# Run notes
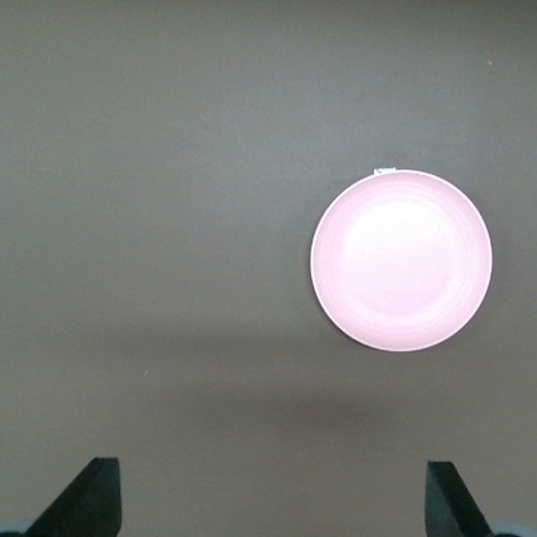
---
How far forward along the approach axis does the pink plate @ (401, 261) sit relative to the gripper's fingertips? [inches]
17 in
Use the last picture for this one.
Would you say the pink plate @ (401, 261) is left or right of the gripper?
right
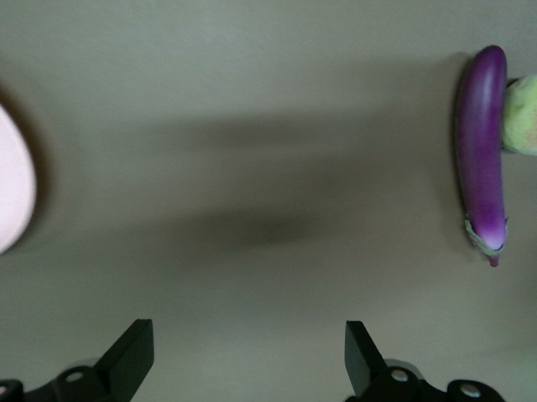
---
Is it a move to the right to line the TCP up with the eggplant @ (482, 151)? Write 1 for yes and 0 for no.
1
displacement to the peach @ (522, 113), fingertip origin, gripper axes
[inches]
9 in to the right, then 5 in up, then 6 in forward
